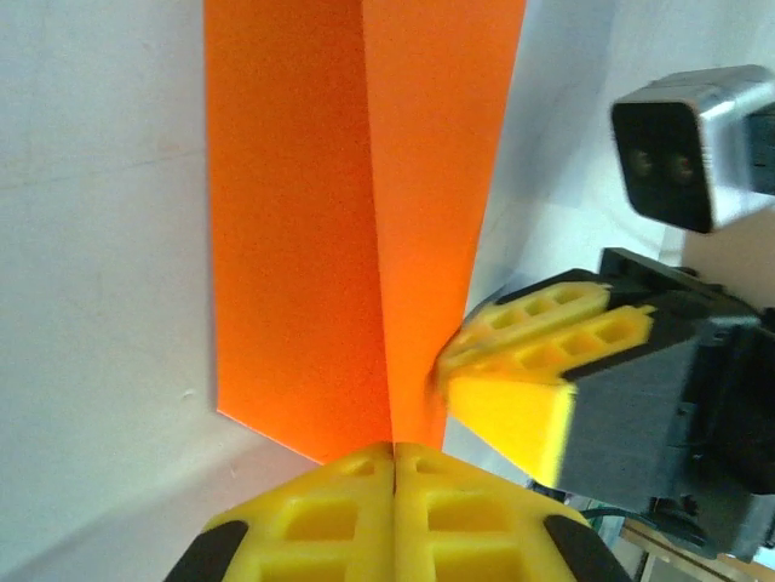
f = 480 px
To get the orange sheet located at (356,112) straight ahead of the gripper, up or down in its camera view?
To point straight at the orange sheet, the robot's hand shifts in its camera picture up.

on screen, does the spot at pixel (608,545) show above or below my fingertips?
In the camera image, the spot at pixel (608,545) is below the fingertips.

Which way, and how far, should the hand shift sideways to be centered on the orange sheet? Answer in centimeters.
Lining my fingers up with the orange sheet takes a sideways move of 0.8 cm left.

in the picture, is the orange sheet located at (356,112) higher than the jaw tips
Yes.

